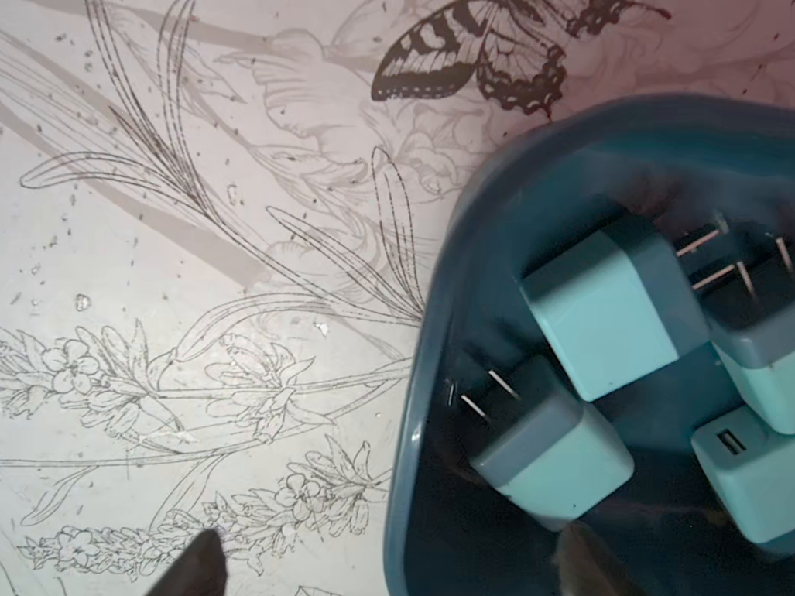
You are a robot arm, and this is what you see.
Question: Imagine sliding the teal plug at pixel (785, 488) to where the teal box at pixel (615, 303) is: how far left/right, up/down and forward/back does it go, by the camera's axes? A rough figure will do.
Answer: 7 centimetres to the left, then 6 centimetres up, then 3 centimetres back.

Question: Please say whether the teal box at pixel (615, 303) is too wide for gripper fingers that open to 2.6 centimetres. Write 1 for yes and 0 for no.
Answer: 1

